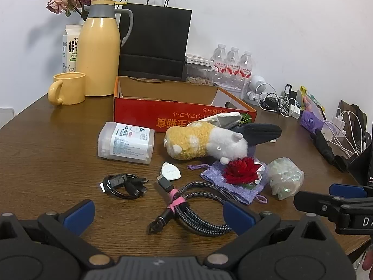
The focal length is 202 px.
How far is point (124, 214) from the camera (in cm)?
22.5
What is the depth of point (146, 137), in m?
0.304
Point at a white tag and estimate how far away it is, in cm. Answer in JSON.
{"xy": [170, 171], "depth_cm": 28.7}
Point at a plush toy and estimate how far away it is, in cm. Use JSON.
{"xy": [204, 139], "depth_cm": 31.6}
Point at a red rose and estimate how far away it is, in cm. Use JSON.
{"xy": [240, 170], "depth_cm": 27.6}
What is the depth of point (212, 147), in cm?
30.7
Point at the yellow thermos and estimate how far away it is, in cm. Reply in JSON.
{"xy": [98, 49], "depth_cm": 50.8}
